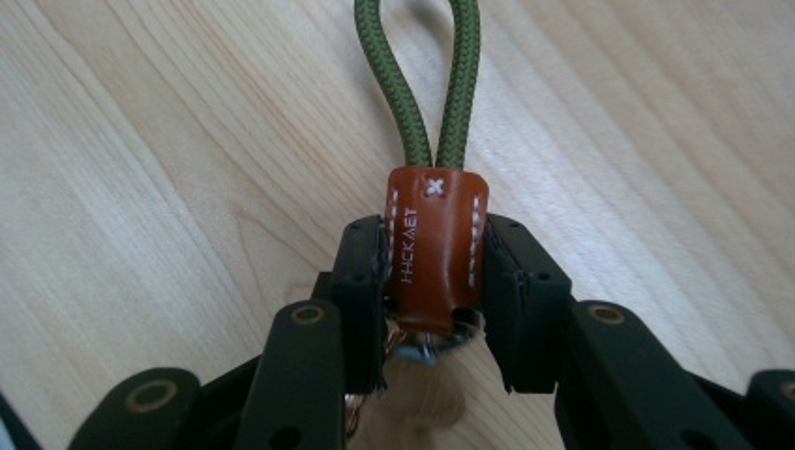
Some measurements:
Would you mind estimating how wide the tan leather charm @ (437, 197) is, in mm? 21 millimeters
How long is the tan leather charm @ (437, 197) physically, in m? 0.04 meters
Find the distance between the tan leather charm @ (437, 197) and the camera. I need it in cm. 9 centimeters
